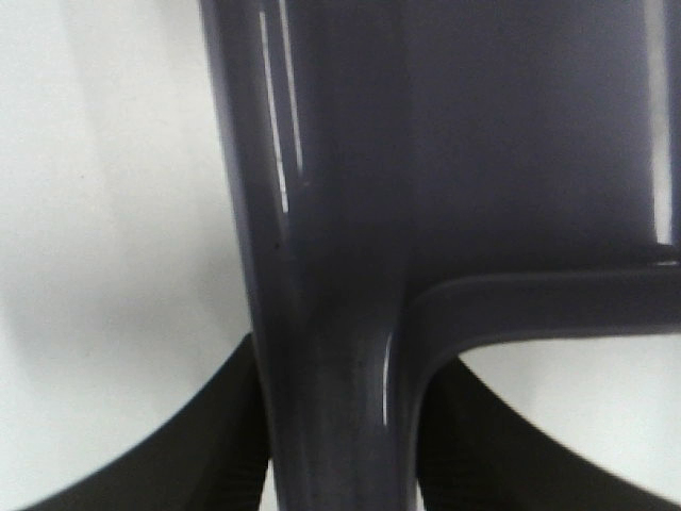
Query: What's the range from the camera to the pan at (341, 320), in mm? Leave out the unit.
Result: 117
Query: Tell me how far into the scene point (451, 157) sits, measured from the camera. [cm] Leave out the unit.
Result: 10.5
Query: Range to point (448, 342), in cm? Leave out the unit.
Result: 11.7
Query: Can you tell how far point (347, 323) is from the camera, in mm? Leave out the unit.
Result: 118
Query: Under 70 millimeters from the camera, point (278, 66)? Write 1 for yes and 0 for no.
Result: 0
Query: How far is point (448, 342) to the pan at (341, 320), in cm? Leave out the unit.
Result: 2.4
